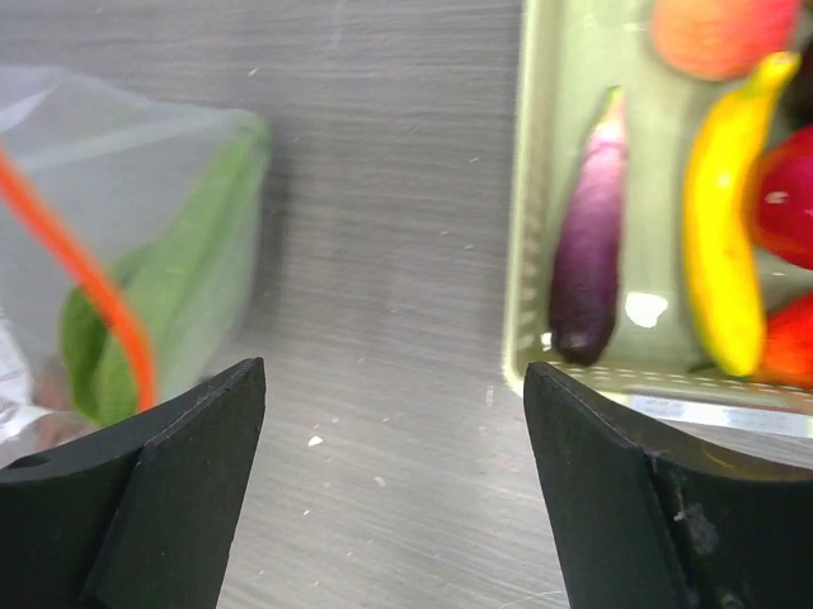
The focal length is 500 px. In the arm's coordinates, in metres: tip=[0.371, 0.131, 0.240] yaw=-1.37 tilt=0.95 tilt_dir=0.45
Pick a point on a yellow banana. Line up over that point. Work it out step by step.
Yellow banana: pixel (718, 253)
Where the gripper would land: (501, 343)
Gap right in the image ≈ 0.130 m
Gap up in the image ≈ 0.053 m
Image right, in the arm's axes = (cos(yaw), sin(yaw)) = (cos(-1.37), sin(-1.37)) = (0.199, -0.980)
Image up, in the arm's axes = (-sin(yaw), cos(yaw)) = (0.980, 0.199)
Move = gap right × image right + gap up × image up = 0.130 × (0.199, -0.980) + 0.053 × (0.980, 0.199) = (0.078, -0.117) m
Goal = tip + move = (0.371, 0.131) + (0.078, -0.117) = (0.449, 0.014) m
Distance to move = √(0.078² + (-0.117)²) = 0.141 m
Lined up before moving (within 0.02 m)? 0.141 ≥ 0.02, so no
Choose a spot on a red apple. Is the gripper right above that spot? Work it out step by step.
Red apple: pixel (780, 221)
Where the gripper would land: (501, 343)
Gap right in the image ≈ 0.151 m
Gap up in the image ≈ 0.065 m
Image right, in the arm's axes = (cos(yaw), sin(yaw)) = (cos(-1.37), sin(-1.37)) = (0.199, -0.980)
Image up, in the arm's axes = (-sin(yaw), cos(yaw)) = (0.980, 0.199)
Move = gap right × image right + gap up × image up = 0.151 × (0.199, -0.980) + 0.065 × (0.980, 0.199) = (0.094, -0.135) m
Goal = tip + move = (0.371, 0.131) + (0.094, -0.135) = (0.465, -0.004) m
Distance to move = √(0.094² + (-0.135)²) = 0.165 m
Lined up (within 0.02 m)? 0.165 ≥ 0.02, so no
